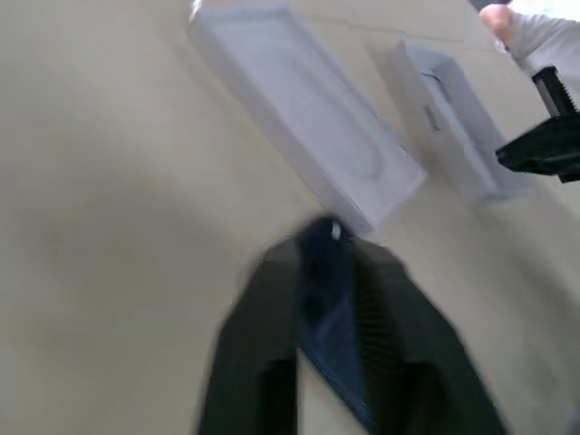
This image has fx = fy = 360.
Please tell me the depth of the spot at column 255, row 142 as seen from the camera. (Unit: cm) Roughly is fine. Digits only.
22

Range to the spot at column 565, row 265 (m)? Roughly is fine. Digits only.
0.37

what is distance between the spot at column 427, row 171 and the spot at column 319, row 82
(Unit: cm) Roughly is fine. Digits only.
12

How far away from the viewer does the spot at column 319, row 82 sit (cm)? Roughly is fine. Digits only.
28

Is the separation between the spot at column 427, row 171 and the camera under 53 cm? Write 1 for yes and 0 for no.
1

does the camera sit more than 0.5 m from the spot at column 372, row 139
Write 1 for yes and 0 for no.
0

